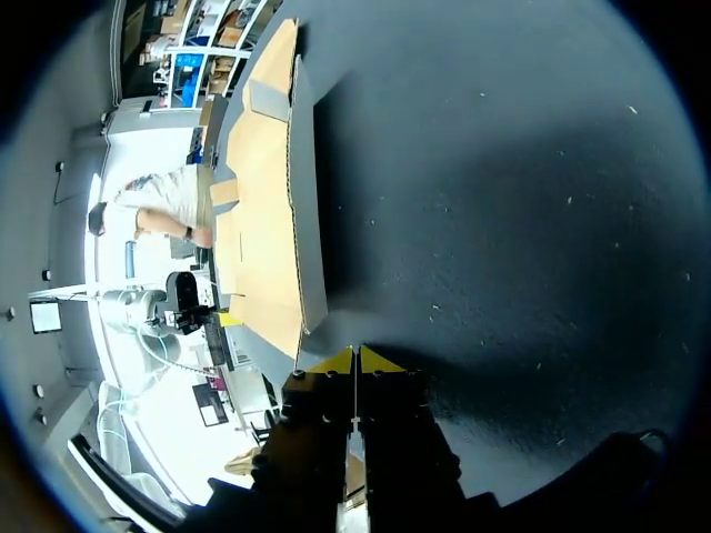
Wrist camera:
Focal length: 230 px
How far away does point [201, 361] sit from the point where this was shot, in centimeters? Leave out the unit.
254.0

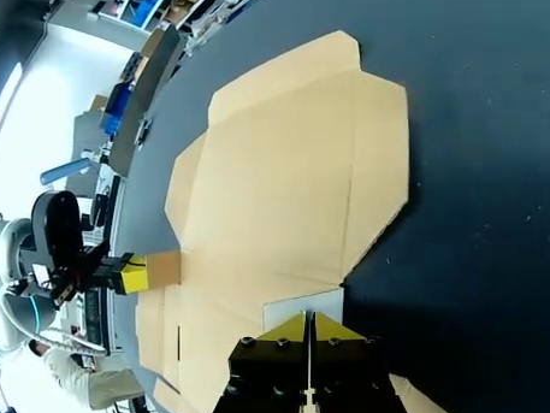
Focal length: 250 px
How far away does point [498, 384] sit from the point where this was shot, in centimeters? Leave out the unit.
5.3

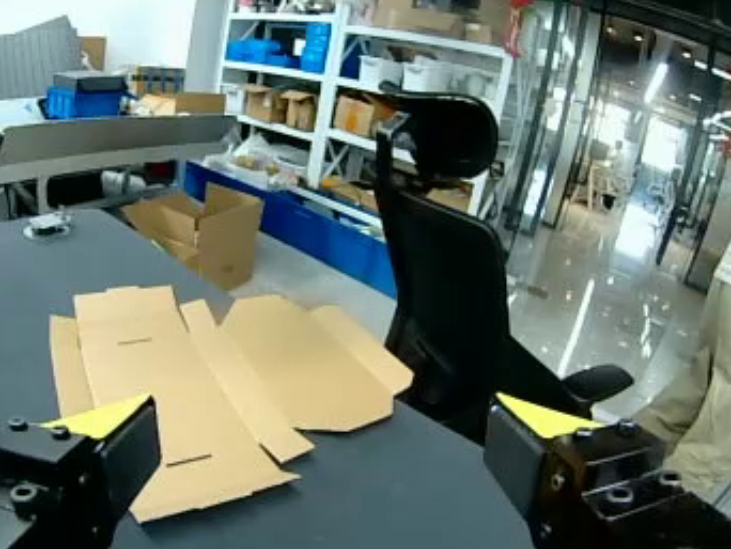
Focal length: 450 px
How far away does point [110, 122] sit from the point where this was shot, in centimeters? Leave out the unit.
167.0

